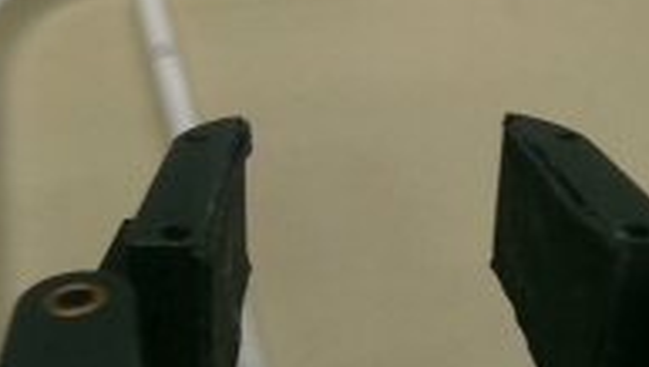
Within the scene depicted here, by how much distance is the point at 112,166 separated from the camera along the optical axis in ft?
0.558

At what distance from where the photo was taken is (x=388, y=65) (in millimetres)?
202

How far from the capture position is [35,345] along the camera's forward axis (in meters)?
0.063

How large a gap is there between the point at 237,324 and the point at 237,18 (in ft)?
0.435

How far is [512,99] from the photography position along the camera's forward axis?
0.200 meters

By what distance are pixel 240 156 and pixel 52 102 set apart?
10.3 cm

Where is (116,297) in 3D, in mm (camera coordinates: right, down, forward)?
(-20, 11, 69)

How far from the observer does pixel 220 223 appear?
3.22 inches

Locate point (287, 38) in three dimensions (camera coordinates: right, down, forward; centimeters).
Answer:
(-1.1, -4.1, 20.3)

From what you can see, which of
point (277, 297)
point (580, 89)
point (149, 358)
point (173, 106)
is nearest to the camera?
point (149, 358)

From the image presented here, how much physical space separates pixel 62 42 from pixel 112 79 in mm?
20

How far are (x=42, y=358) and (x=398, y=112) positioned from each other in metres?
0.141

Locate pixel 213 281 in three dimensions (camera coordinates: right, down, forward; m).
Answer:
(-0.012, 0.010, 0.076)

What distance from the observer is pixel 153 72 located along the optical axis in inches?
7.45

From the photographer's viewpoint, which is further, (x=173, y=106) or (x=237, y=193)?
(x=173, y=106)

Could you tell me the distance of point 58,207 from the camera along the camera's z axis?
0.532 feet

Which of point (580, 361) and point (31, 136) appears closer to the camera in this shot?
point (580, 361)

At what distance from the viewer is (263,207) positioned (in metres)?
0.169

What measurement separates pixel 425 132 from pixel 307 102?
1.24 inches

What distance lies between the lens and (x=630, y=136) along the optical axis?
0.196 meters

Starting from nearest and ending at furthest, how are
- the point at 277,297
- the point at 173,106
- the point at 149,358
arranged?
the point at 149,358 → the point at 277,297 → the point at 173,106
